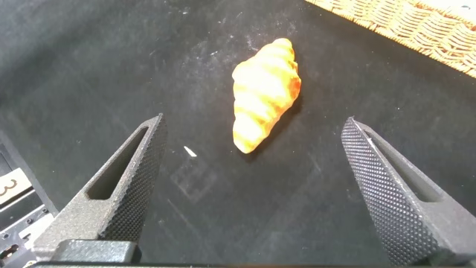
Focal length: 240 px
Let me know whether the striped golden croissant exceeds 3 centimetres in width.
Answer:
Yes.
How long is the striped golden croissant in reality (cm)? Reply in plain English.
Answer:
The true length of the striped golden croissant, not its pixel size, is 11.4 centimetres.
How far into the scene is the striped golden croissant, counting from the camera (cm)? Reply in plain English.
Answer:
The range from the camera to the striped golden croissant is 27.4 centimetres.
